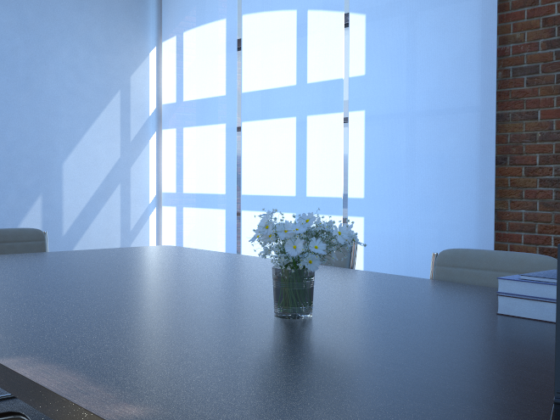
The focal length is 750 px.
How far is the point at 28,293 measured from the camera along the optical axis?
249 cm

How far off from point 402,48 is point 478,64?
62 centimetres

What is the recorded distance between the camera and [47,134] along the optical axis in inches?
264

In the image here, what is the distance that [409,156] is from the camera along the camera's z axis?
16.6ft

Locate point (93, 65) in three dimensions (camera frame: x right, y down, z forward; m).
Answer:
(-1.75, -1.36, 6.99)

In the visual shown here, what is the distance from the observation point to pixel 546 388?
142 centimetres

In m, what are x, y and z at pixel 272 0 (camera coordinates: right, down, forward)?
(-0.06, -1.70, 6.08)

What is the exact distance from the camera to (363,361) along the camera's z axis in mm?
1598

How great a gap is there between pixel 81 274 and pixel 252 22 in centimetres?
380

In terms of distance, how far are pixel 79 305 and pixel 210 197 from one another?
455 cm

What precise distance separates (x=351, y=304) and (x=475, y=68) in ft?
9.06

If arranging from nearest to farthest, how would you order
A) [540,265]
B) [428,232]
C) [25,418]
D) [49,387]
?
[49,387] → [25,418] → [540,265] → [428,232]

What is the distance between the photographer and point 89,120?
6983 millimetres

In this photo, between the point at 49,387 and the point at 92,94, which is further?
the point at 92,94

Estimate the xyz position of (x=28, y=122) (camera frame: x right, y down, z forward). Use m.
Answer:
(-2.24, -0.78, 6.59)

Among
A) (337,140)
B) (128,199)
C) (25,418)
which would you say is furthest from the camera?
(128,199)

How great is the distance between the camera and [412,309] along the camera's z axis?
2.26m

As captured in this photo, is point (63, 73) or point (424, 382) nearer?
point (424, 382)

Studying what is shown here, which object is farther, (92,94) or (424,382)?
(92,94)

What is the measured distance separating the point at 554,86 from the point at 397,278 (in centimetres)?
202

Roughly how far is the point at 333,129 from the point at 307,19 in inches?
35.6

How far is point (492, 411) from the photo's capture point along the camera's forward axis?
1271 mm

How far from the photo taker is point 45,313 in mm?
2113
